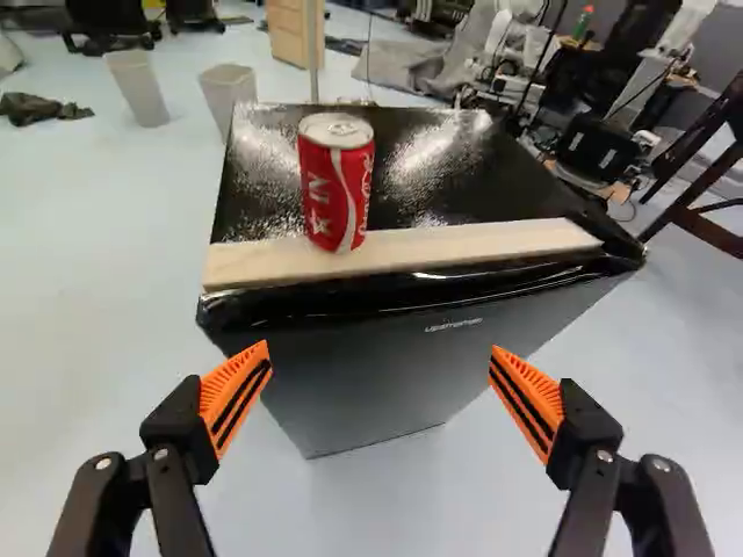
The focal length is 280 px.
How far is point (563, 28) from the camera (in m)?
2.425
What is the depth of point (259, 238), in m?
0.281
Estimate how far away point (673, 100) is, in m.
1.889
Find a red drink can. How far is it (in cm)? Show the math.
Pixel: (334, 187)
Endpoints: (335, 114), (335, 252)
Size in pixels = 252 − 114 = 138 px
Physical size ≈ 11.4 cm
Depth = focal length × physical size ÷ size in pixels = 280 × 11.4 ÷ 138 = 23.1 cm
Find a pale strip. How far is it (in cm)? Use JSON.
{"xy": [464, 248], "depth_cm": 29.7}
